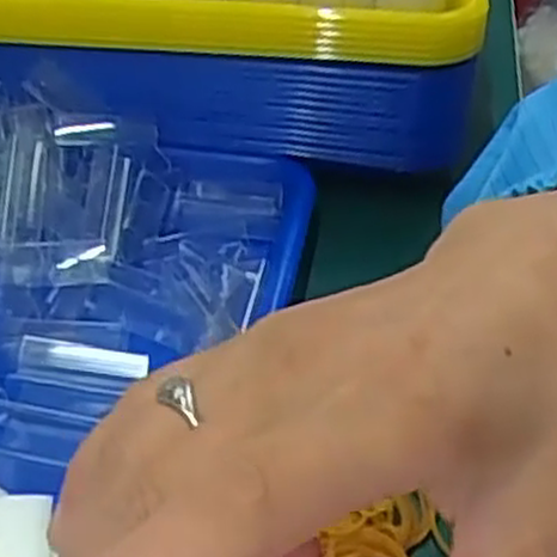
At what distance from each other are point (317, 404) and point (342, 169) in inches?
13.91

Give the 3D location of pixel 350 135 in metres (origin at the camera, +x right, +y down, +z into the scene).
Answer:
(0.039, -0.078, 0.500)

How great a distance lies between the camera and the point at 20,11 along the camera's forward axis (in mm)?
474

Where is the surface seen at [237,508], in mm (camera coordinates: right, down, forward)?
(-6, 36, 146)

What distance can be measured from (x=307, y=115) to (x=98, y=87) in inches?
4.54

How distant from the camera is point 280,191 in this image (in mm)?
504

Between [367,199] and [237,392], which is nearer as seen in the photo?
[237,392]

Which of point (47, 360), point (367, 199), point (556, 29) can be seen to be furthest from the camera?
point (556, 29)

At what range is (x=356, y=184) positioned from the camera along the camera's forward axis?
1.707ft

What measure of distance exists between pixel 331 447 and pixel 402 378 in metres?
0.023

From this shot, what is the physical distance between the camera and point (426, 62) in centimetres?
46.2

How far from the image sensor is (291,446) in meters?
0.160

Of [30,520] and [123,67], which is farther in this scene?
[123,67]

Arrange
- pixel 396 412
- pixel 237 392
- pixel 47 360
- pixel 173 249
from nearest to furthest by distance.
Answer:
pixel 396 412 → pixel 237 392 → pixel 47 360 → pixel 173 249

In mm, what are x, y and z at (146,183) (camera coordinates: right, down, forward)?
(-71, -51, 494)

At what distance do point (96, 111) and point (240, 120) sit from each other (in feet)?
0.266

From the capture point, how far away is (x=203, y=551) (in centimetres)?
14.3

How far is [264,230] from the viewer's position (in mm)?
491

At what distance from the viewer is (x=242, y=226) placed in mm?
490

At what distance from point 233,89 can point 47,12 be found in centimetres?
10.3

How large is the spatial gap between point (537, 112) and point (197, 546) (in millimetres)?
226

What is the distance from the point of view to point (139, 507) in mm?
176

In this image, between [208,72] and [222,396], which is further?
[208,72]
